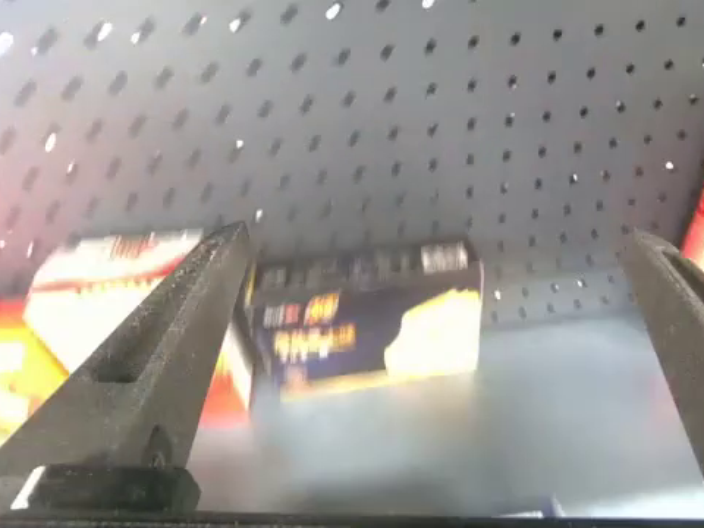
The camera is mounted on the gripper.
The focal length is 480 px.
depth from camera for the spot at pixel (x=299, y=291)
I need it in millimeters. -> around 322 millimeters
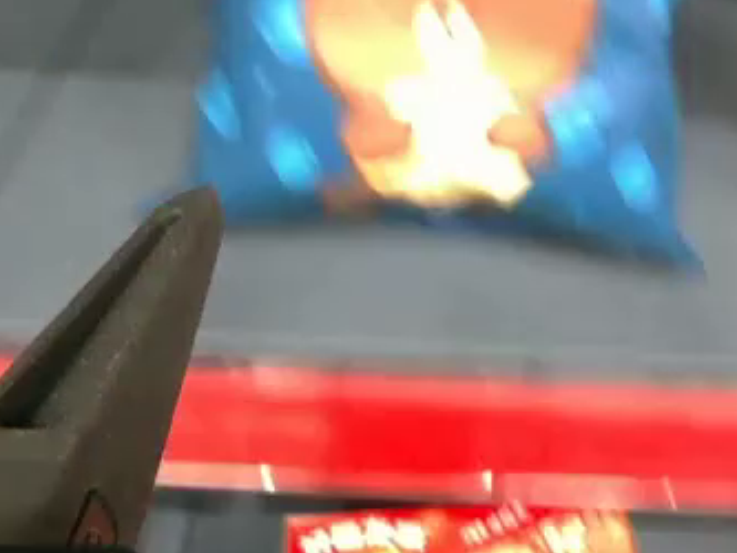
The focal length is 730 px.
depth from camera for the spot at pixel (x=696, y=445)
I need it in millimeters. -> around 238 millimeters
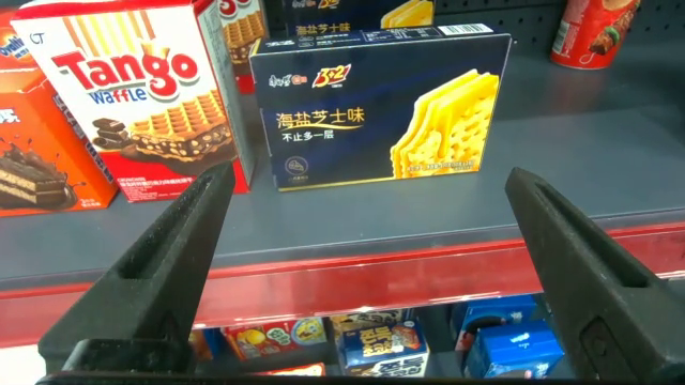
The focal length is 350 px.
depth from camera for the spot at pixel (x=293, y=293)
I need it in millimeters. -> around 215 millimeters
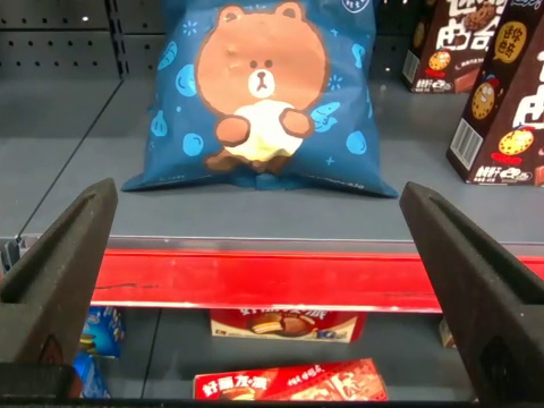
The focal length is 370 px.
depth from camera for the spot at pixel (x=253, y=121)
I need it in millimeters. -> around 239 millimeters
